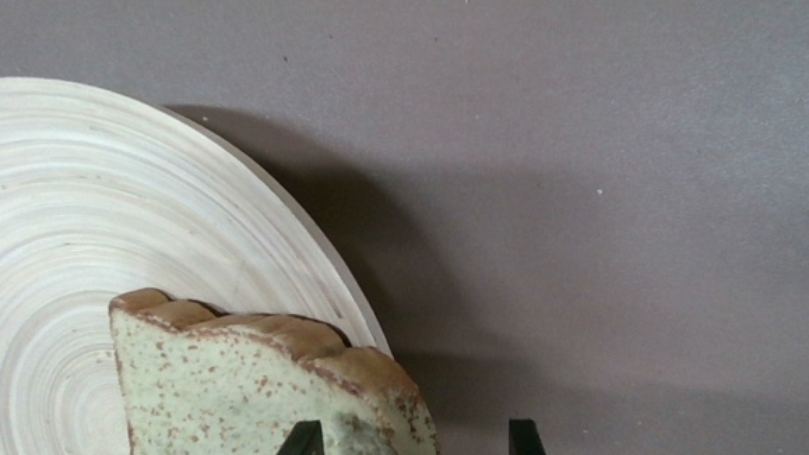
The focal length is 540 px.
Along the image's vertical axis, the bread seen at column 215, row 387 is displaced from the plate seen at column 126, row 197 in this direction: down.
For horizontal centring in the image, the plate seen at column 126, row 197 has to move to the right.
